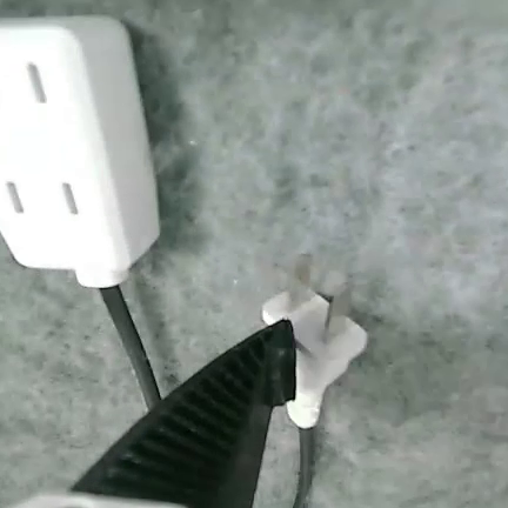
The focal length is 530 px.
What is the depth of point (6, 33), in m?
0.098
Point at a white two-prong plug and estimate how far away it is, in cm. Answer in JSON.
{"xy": [313, 325], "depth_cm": 13.9}
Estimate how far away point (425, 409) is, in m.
0.158
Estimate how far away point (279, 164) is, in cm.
12.4
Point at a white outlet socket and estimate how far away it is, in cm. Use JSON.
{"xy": [53, 144], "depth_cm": 10.6}
